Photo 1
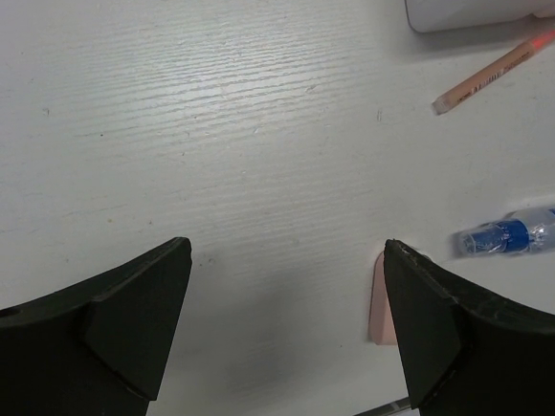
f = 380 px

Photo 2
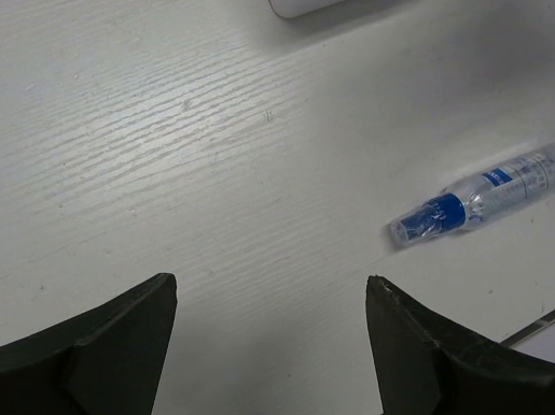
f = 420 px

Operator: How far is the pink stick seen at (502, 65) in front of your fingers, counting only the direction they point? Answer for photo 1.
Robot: 158 millimetres
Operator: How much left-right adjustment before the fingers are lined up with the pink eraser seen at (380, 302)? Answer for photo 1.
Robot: 59 millimetres to the right
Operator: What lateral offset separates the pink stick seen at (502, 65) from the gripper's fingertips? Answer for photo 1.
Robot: 146 millimetres to the right
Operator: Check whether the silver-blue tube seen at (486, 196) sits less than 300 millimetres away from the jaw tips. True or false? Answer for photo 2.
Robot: True
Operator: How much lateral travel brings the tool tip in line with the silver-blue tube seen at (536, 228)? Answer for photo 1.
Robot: 167 millimetres to the right
